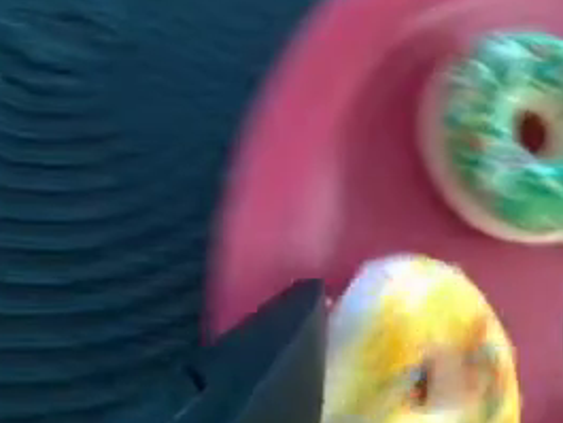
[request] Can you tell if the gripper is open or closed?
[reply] Not clearly from this view
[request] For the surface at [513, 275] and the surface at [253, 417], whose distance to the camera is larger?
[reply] the surface at [513, 275]
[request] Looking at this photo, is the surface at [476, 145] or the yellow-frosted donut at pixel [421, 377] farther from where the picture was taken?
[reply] the surface at [476, 145]
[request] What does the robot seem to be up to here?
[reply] Handling donuts at a pink plate
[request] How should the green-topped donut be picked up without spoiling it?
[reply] Grip it lightly by its outer sides so the ring isn't squashed and the topping isn't rubbed.
